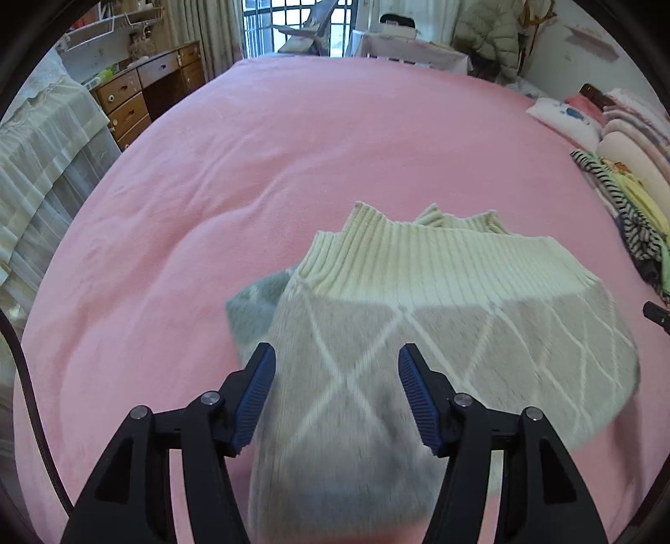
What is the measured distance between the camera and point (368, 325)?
0.536 ft

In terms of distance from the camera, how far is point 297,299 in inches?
6.62

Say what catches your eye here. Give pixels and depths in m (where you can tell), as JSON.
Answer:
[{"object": "small grey sweater", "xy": [419, 335], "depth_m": 0.162}, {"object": "pink bed", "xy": [293, 147], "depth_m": 0.319}, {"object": "cloth-covered stand", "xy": [42, 159]}]

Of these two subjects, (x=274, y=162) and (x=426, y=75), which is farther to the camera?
(x=426, y=75)

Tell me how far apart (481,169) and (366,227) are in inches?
11.03

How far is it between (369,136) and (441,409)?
38.7cm

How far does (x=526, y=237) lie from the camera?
240 mm

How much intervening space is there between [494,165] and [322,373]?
0.45 m

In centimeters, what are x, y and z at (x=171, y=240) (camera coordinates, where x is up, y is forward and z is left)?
(4.4, 22.2, 16.5)

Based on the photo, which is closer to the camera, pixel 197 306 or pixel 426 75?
pixel 197 306

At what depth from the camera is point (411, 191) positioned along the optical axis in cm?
28.4

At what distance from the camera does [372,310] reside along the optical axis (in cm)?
17.0

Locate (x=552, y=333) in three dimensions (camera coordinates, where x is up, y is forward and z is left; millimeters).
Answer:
(-43, 161, -191)

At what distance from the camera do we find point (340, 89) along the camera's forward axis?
479mm

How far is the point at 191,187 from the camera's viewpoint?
26.3 cm

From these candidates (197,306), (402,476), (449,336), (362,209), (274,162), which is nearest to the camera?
(402,476)

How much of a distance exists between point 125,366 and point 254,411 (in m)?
0.16

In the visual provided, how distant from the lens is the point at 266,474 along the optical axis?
0.11 metres
